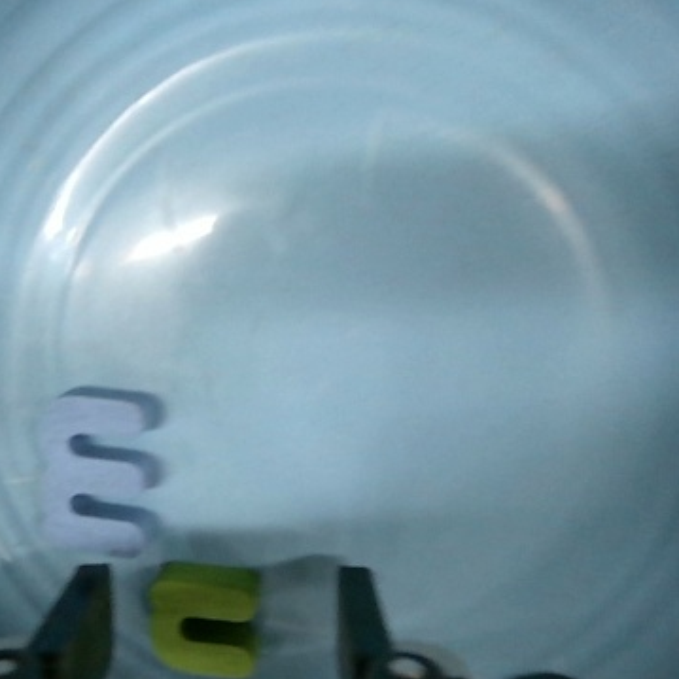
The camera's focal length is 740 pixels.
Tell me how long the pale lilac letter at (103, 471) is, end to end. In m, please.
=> about 0.037 m
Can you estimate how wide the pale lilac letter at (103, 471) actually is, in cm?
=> about 2.6 cm
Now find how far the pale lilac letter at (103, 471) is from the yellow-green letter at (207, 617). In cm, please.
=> about 4.2 cm
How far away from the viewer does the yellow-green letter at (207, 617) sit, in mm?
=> about 167 mm
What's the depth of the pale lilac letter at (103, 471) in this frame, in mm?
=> about 159 mm
